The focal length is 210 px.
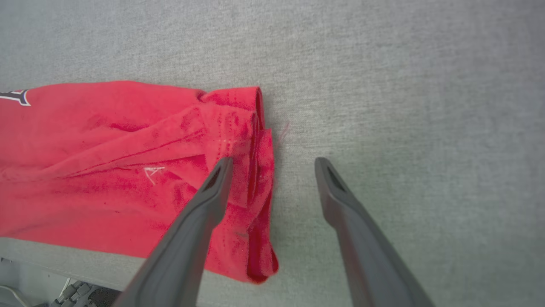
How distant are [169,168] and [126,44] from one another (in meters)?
0.114

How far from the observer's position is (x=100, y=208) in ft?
0.488

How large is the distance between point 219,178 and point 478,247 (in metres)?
0.132

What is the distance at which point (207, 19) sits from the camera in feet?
0.478

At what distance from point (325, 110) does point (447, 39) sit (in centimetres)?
7.5

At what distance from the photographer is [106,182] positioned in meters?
0.147

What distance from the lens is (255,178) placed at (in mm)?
118

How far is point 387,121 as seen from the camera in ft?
0.370

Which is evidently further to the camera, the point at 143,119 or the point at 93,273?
the point at 93,273

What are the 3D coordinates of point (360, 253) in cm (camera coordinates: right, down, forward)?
(2.7, 3.1, 6.3)

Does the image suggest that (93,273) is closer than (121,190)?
No

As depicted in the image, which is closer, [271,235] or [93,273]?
[271,235]

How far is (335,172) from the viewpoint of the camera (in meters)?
0.094

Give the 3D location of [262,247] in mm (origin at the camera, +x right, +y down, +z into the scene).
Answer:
(-5, 53, 115)

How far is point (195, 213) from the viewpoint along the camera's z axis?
0.073m

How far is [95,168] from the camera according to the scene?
0.142m

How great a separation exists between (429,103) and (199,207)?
0.124 m
